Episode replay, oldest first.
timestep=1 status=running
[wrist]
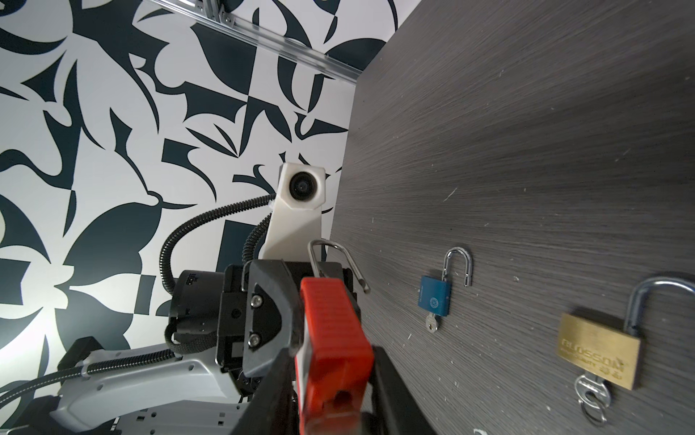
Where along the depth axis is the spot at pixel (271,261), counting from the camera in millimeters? 162
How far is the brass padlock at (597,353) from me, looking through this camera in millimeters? 144
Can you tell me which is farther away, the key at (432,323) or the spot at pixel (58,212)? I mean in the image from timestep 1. spot at pixel (58,212)
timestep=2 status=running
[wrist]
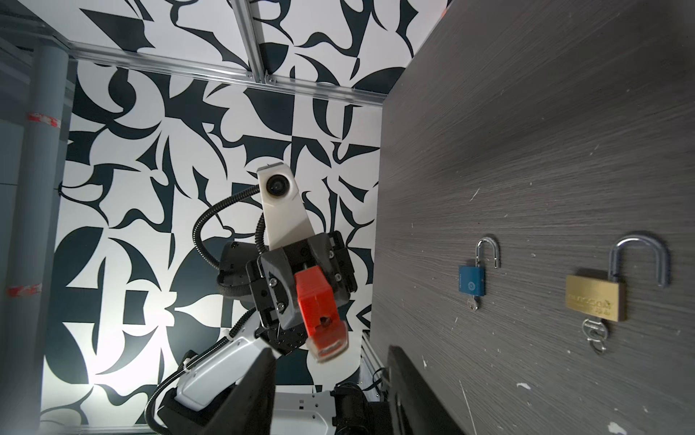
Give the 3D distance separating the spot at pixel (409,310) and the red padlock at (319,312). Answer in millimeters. 428
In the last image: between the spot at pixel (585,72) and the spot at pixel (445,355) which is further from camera spot at pixel (445,355)
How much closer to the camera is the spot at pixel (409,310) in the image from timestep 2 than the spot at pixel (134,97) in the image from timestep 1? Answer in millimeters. 89
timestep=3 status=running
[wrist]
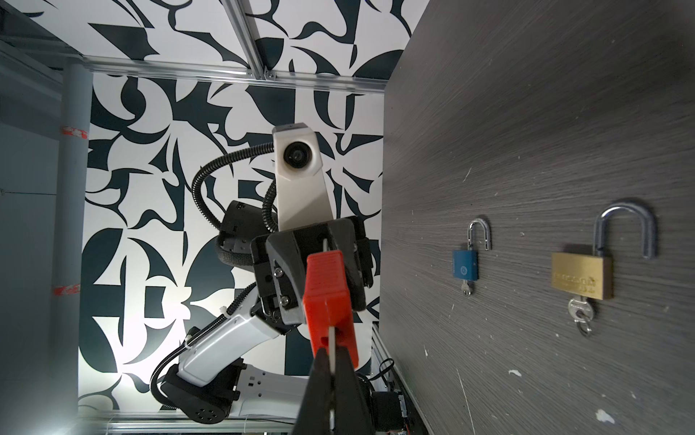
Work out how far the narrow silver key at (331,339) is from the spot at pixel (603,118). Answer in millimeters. 234
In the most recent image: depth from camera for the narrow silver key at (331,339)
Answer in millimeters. 94
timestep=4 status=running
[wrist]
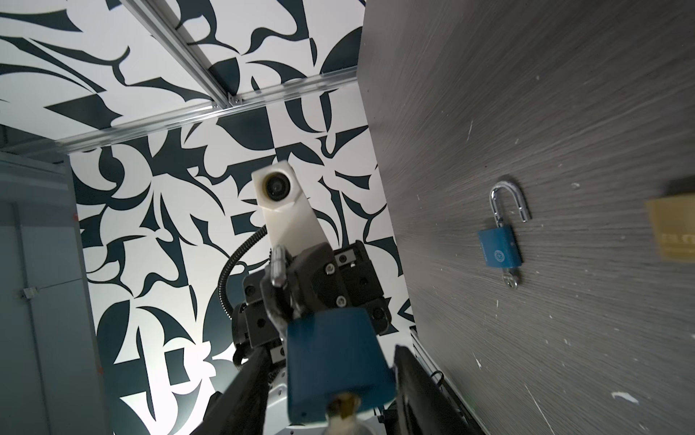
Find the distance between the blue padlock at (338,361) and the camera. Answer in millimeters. 85
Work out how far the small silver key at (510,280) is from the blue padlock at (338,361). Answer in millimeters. 214
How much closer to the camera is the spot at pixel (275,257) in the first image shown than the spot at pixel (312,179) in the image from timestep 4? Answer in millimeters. 559
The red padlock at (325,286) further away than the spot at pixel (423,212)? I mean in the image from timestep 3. no
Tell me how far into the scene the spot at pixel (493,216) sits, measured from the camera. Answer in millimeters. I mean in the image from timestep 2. 309
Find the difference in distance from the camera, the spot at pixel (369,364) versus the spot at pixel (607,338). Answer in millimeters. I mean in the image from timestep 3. 660
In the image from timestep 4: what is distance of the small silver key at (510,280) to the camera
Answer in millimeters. 224
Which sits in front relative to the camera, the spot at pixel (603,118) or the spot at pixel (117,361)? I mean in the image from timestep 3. spot at pixel (603,118)
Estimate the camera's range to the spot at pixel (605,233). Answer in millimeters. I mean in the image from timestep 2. 195
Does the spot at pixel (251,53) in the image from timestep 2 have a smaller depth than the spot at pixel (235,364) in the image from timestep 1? no
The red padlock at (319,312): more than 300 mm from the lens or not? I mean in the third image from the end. no
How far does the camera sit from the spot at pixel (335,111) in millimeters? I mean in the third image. 824
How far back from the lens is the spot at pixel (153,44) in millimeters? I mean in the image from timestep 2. 680
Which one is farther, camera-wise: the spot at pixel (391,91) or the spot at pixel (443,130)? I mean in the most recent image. spot at pixel (391,91)
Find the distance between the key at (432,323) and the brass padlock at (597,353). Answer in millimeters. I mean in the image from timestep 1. 142
